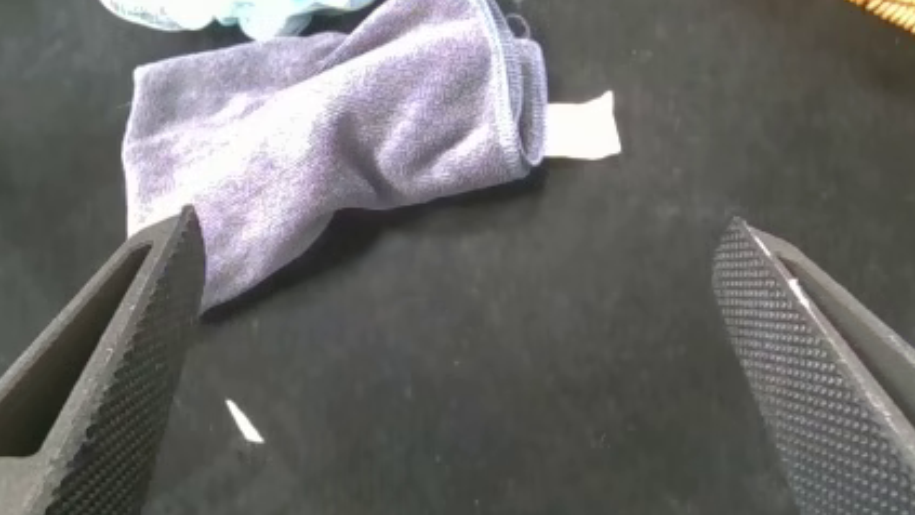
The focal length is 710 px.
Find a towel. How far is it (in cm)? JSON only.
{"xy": [347, 124], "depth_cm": 25.2}
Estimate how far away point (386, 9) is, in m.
0.285
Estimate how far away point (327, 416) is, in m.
0.251
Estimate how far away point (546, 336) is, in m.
0.243
